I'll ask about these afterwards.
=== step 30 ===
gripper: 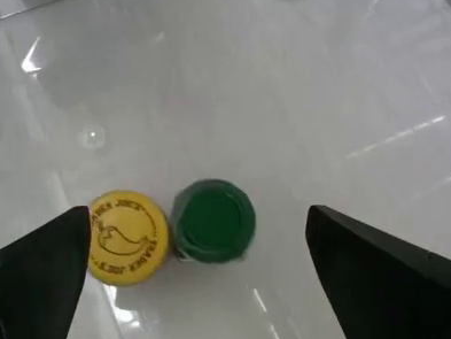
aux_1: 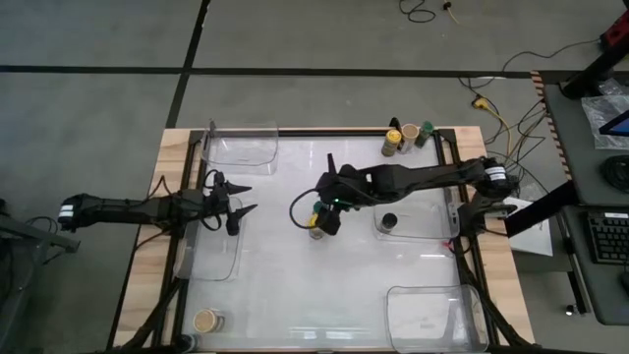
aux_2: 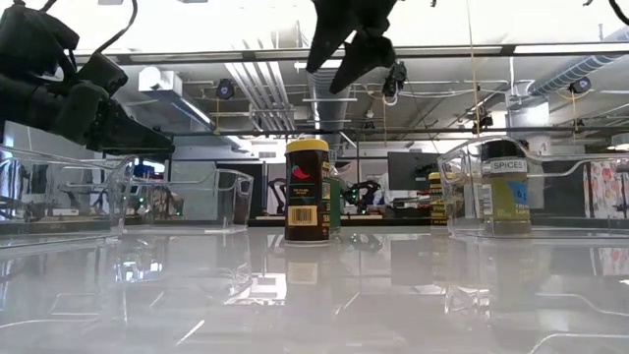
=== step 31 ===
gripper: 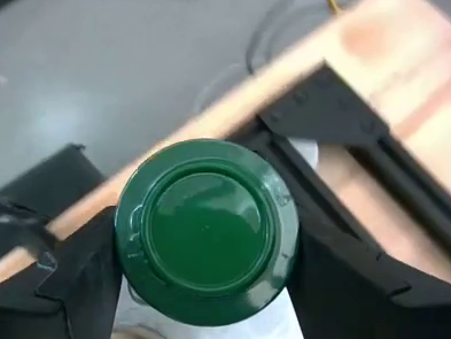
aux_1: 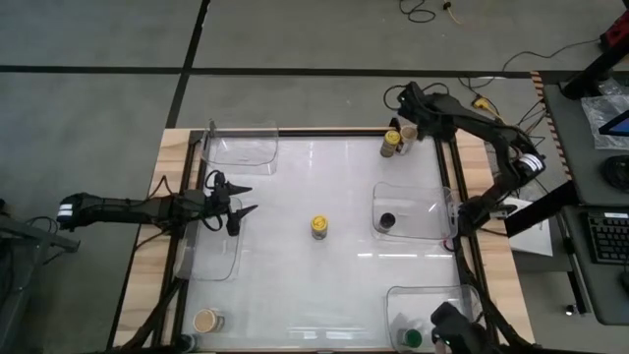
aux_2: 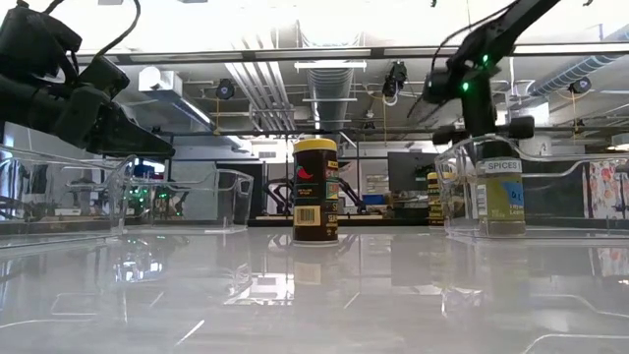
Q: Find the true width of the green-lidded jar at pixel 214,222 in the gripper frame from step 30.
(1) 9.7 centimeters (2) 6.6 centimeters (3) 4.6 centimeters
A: 3
